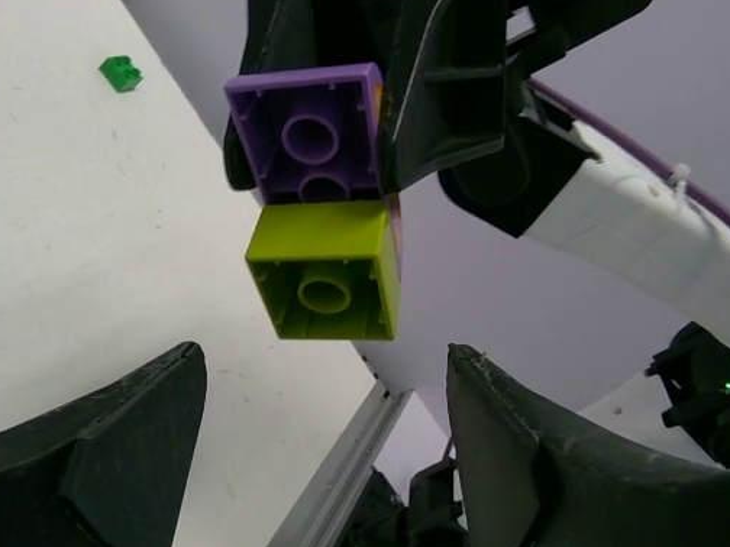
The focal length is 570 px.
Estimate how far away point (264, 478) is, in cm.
52.9
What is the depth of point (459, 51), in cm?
17.4
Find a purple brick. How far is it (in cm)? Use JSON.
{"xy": [304, 120], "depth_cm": 13.6}
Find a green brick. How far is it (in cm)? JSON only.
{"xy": [320, 261], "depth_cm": 13.6}
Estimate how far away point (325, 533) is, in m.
0.551
